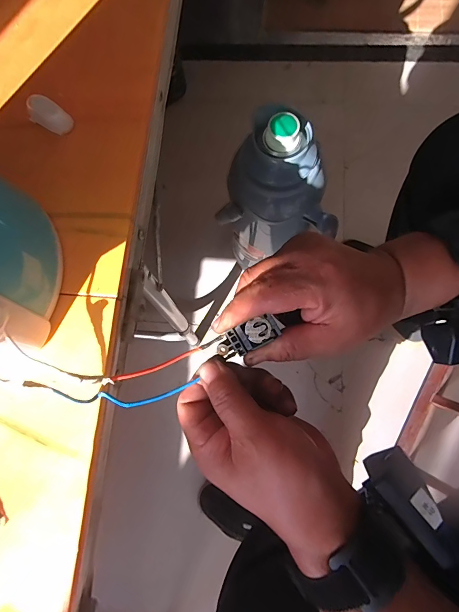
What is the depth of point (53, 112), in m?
0.271
